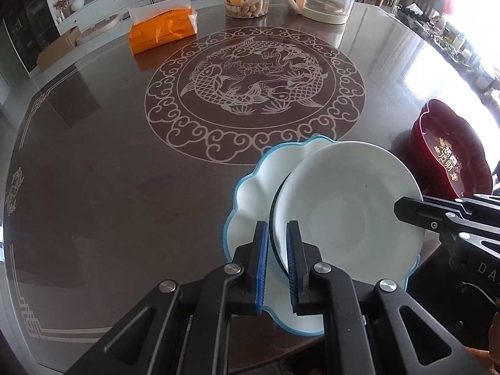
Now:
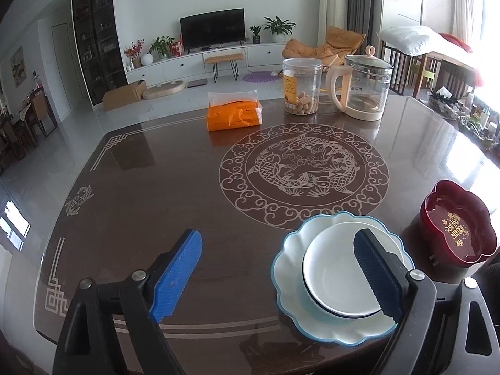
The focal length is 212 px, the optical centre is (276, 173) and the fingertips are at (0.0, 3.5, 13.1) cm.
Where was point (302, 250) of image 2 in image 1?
[264, 198]
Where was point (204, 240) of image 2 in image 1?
[134, 201]
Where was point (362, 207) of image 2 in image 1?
[336, 125]
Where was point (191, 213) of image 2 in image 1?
[115, 166]
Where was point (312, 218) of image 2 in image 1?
[274, 149]
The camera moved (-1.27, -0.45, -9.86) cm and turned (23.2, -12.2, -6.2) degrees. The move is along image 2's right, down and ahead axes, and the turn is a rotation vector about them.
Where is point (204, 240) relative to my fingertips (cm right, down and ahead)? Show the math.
Same point in image 1: (134, 201)
Lens distortion: too large to triangulate
Depth ~ 30.4 cm
Right of the camera ~ -11.2 cm
Down from the camera ~ 10.4 cm
Offset = (right, down, depth) - fingertips = (-11.2, 10.4, 30.4) - (0.0, 3.5, 13.1) = (-11.2, 6.9, 17.3) cm
If I closed now, would that point be between the fingertips? no
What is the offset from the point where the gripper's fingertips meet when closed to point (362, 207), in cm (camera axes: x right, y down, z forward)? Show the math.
Same point in image 1: (336, 125)
Lens distortion: too large to triangulate
Depth ~ 34.7 cm
Right of the camera ~ 14.9 cm
Down from the camera ~ 5.9 cm
Offset = (right, down, depth) - fingertips = (14.9, 5.9, 34.7) - (0.0, 3.5, 13.1) = (14.9, 2.4, 21.6) cm
If I closed now, would that point be between the fingertips? no
